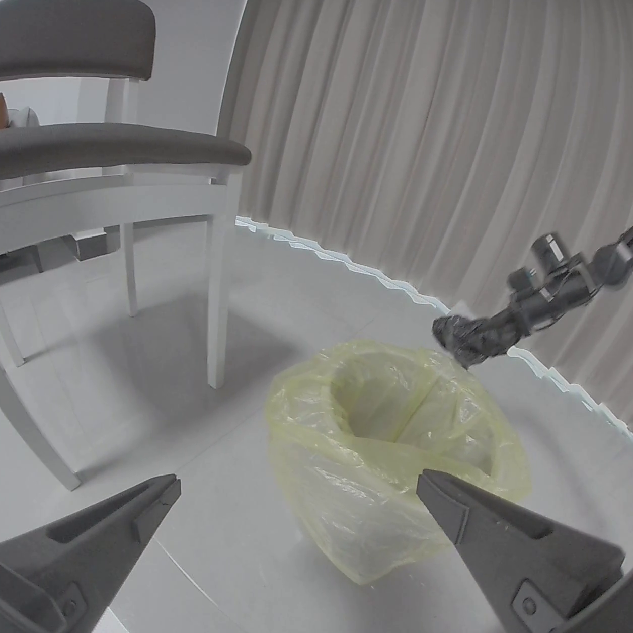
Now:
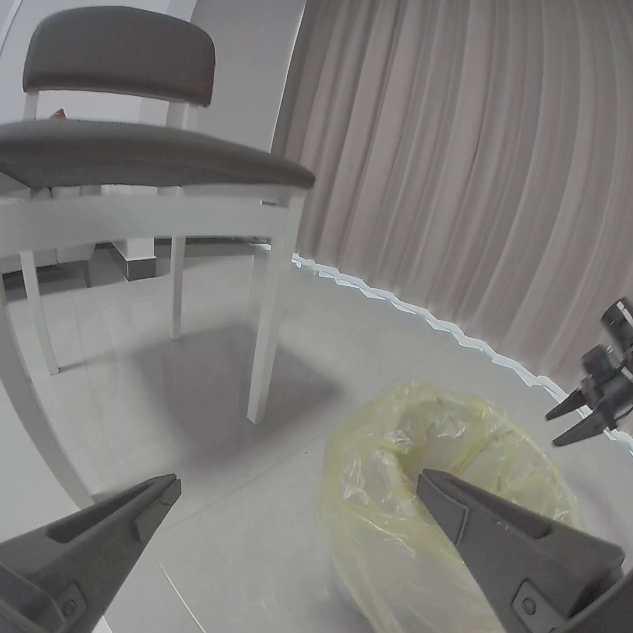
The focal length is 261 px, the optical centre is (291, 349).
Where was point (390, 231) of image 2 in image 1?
[342, 193]
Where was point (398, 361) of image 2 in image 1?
[351, 319]
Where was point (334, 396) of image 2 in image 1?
[289, 356]
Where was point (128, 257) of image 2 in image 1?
[77, 237]
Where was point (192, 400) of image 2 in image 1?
[156, 373]
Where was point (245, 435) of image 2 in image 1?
[209, 400]
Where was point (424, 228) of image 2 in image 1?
[376, 189]
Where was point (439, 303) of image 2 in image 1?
[392, 262]
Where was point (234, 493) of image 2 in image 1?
[203, 454]
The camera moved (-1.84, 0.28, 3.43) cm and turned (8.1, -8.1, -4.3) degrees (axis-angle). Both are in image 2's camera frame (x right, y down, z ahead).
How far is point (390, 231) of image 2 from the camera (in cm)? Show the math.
In image 1: (342, 193)
Lens distortion: too large to triangulate
Depth by eye ≈ 135.4 cm
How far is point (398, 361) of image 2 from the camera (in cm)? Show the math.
In image 1: (351, 319)
Lens distortion: small
Without the rotation = (351, 319) rotated by (-8.1, 8.1, 4.3) degrees = (392, 362)
Parallax in x = 392 − 398 = -6 px, too small to triangulate
Depth by eye ≈ 85.8 cm
